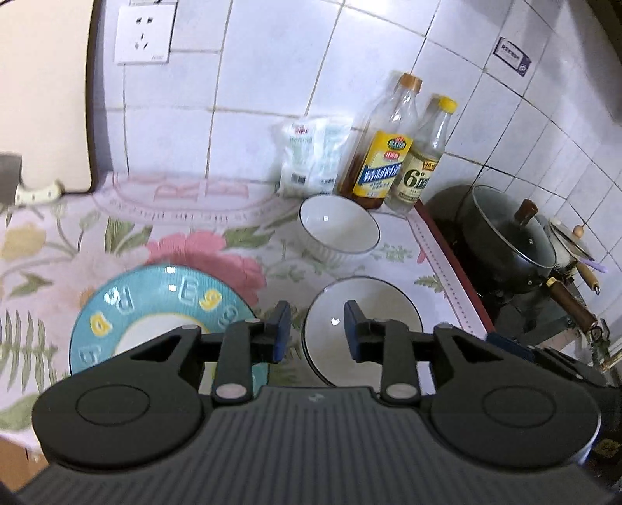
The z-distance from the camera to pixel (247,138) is 17.8 in.
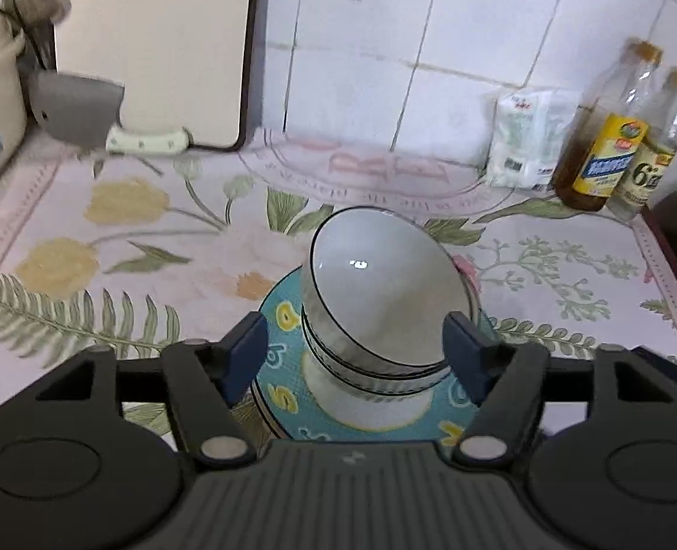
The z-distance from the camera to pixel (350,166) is 21.5 in.
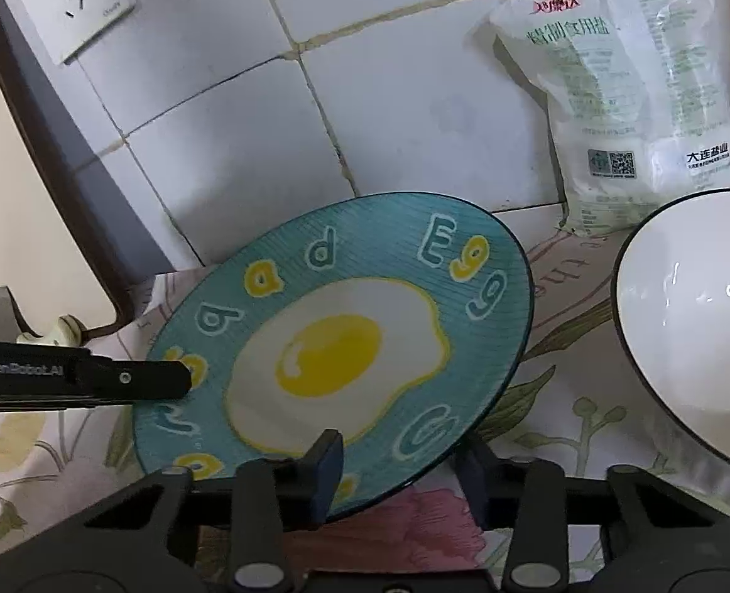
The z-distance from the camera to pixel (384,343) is 8.6 in.
